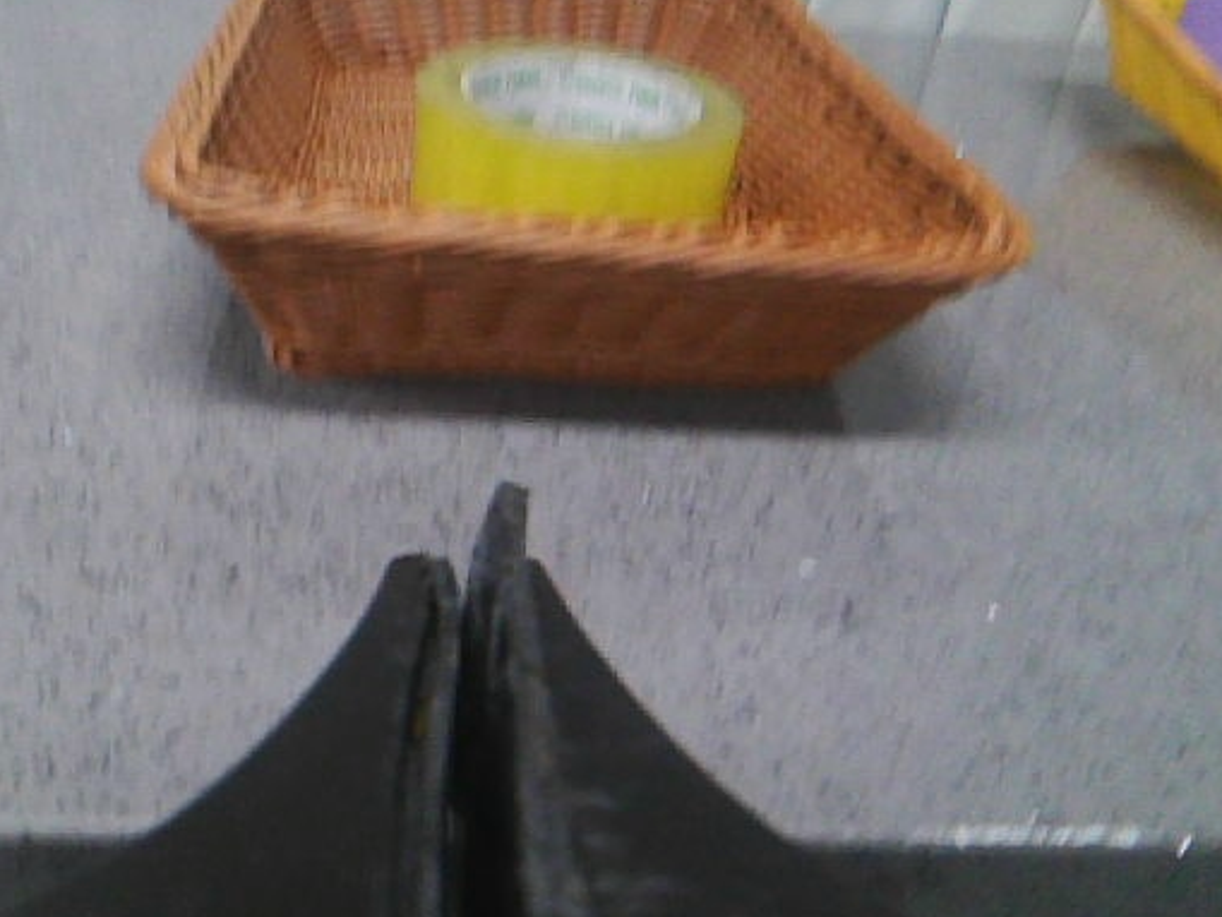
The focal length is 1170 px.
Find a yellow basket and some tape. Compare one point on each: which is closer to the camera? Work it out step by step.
Yellow basket: at (1160, 68), depth ~ 55.6 cm
Tape: at (500, 126), depth ~ 36.4 cm
Depths: 36.4 < 55.6
Answer: tape
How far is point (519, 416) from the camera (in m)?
0.337
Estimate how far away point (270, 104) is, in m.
0.433
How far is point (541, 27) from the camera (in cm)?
58.1
